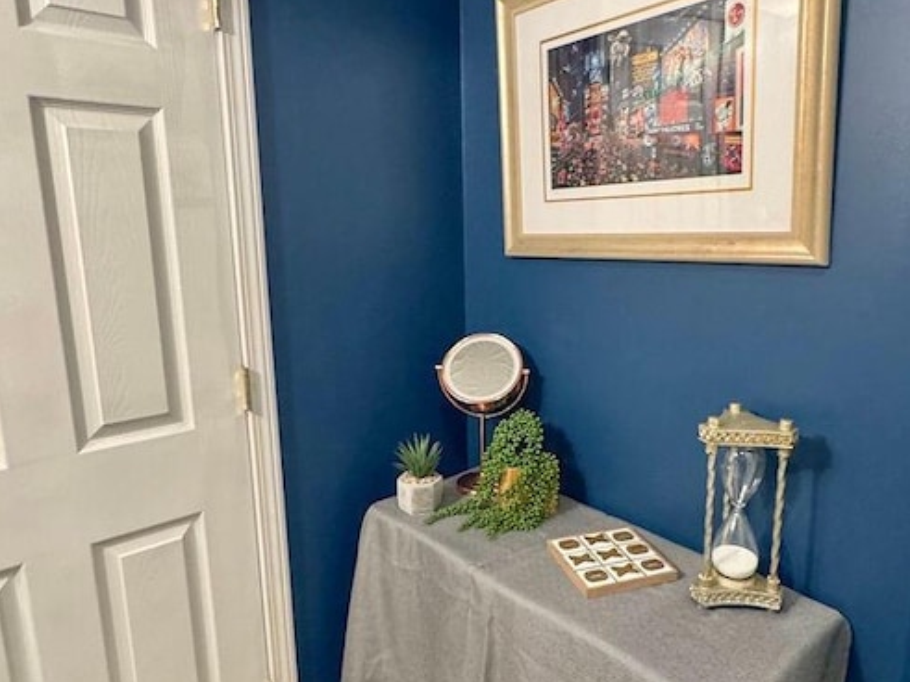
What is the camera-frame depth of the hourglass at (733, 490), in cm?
109.5
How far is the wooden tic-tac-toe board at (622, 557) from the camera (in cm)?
122.0
